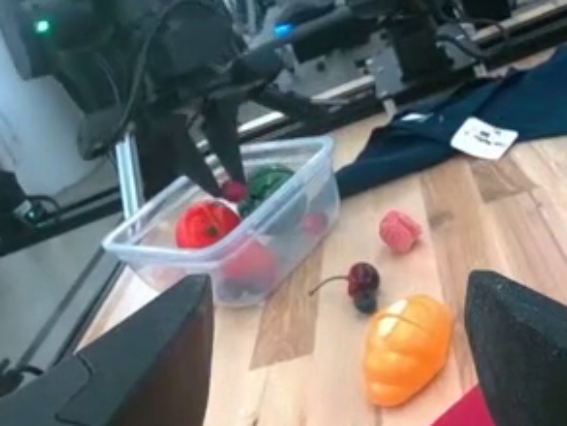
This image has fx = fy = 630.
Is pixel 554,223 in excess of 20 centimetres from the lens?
yes

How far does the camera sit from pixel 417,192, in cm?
53.4 centimetres

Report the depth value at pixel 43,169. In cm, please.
457.4 centimetres

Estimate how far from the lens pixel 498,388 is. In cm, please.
9.5 centimetres

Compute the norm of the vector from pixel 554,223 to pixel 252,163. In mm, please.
270 millimetres

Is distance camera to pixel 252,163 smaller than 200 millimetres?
no

